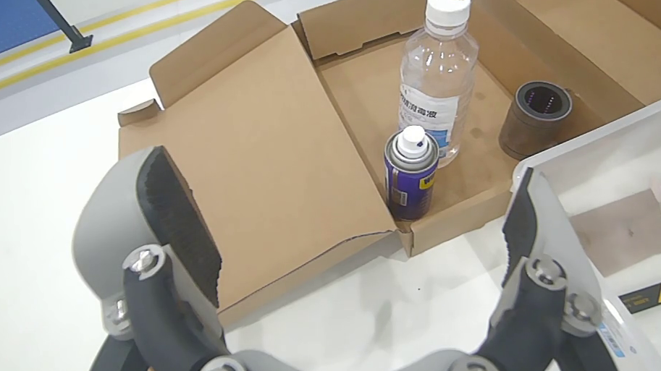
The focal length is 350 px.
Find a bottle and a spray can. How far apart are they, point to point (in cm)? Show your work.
Bottle: pixel (440, 56), depth: about 26.3 cm
Spray can: pixel (411, 153), depth: about 26.5 cm
Gap in the image plane: about 7.8 cm
Depth gap = 26.5 - 26.3 = 0.2 cm
Distance = sqrt(gap in the image plane^2 + depth gap^2) = sqrt(7.8^2 + 0.2^2) = 7.8 cm
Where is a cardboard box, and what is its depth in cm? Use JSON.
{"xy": [617, 0], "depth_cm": 49.7}
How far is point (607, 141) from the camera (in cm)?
27.9
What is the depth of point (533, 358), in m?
0.07
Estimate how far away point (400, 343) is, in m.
0.29
